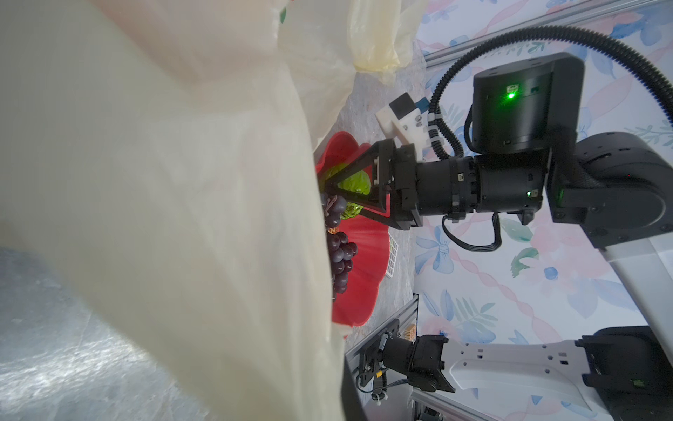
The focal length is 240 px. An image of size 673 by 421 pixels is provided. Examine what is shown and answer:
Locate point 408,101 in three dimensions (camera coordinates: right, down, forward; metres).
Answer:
(0.091, -0.127, 0.279)

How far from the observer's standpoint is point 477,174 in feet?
0.750

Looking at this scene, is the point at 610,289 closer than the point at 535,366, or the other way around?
the point at 535,366

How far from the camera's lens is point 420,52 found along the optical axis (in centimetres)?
70.3

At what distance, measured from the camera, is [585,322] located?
56.3 cm

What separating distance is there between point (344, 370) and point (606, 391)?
0.404m

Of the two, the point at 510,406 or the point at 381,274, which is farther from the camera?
the point at 510,406

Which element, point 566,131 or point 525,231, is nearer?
point 566,131

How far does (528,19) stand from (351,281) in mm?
809

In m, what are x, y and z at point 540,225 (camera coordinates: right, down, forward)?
(0.551, 0.022, 0.619)

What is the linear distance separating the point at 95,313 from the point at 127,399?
6.5 cm

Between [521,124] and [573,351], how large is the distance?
1.067 feet

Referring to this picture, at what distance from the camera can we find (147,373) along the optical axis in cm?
17.4

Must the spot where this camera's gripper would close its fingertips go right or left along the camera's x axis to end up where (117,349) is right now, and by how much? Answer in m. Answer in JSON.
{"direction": "left", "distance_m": 0.144}

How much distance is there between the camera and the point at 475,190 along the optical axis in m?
0.230

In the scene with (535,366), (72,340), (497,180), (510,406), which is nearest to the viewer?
(72,340)

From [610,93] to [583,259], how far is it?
38.0 cm

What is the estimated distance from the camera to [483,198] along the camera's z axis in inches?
8.90

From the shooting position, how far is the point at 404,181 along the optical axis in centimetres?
23.0

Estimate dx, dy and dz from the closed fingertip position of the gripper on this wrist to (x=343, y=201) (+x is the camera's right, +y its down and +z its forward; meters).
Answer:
(0.013, -0.065, 0.150)

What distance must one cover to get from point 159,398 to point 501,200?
0.329m

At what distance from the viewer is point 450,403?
2.406 feet

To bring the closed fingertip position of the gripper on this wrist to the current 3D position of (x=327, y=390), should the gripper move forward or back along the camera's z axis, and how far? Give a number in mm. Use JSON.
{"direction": "back", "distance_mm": 25}

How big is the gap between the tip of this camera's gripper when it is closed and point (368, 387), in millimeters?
497

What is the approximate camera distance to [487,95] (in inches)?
7.45

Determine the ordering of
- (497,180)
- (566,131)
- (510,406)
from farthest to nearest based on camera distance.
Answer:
1. (510,406)
2. (497,180)
3. (566,131)

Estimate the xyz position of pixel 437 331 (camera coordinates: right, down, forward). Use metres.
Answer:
(0.341, 0.346, 0.756)
